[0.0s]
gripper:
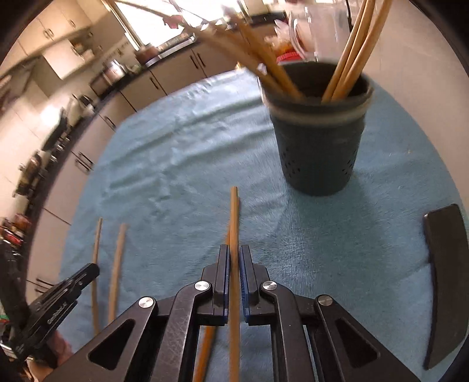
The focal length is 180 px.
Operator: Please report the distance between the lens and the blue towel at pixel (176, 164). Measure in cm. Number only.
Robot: 24.5
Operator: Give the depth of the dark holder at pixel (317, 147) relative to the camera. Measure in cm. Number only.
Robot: 10.3
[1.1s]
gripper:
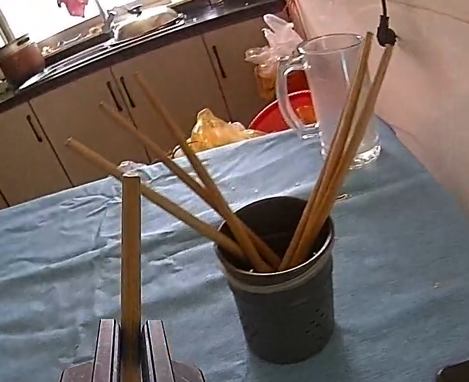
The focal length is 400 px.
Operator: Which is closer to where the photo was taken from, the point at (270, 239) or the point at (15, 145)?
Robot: point at (270, 239)
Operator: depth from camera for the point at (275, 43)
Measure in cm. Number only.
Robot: 121.0
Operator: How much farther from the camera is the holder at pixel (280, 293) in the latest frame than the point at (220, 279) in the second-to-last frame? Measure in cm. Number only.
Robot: 15.7
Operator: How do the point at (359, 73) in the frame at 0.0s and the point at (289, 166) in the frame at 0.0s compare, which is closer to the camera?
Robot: point at (359, 73) in the frame at 0.0s
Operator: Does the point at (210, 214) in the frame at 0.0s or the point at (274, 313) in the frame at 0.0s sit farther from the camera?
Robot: point at (210, 214) in the frame at 0.0s
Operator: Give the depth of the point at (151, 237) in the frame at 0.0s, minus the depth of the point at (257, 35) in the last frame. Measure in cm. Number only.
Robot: -121.5
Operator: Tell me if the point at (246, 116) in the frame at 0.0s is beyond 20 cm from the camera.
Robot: Yes
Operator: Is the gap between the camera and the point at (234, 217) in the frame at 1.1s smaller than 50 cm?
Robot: Yes
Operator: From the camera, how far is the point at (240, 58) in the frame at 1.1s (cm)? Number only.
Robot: 145.1
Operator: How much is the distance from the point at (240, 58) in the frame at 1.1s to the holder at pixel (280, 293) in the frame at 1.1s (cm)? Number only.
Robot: 133.0
